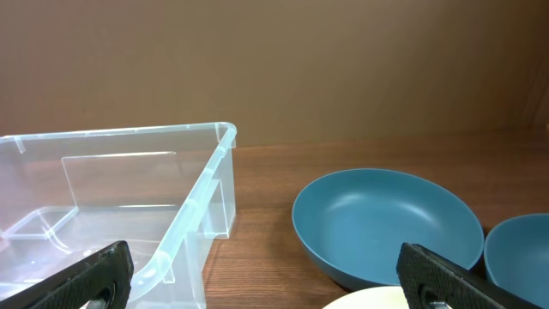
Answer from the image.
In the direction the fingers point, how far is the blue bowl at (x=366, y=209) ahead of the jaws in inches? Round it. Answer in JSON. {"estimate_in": 10}
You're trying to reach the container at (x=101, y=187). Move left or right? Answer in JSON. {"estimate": "left"}
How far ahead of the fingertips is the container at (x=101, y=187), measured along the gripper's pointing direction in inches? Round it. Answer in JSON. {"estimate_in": 12}
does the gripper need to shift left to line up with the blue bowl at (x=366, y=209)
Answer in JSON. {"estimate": false}
